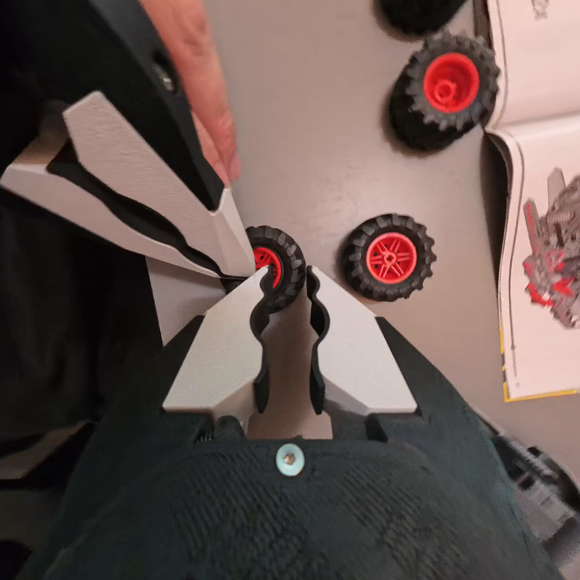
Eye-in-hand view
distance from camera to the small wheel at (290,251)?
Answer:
Approximately 6.0 inches.
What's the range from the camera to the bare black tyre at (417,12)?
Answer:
Approximately 5.7 inches.
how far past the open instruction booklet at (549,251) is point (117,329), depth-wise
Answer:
Approximately 3.2 inches.
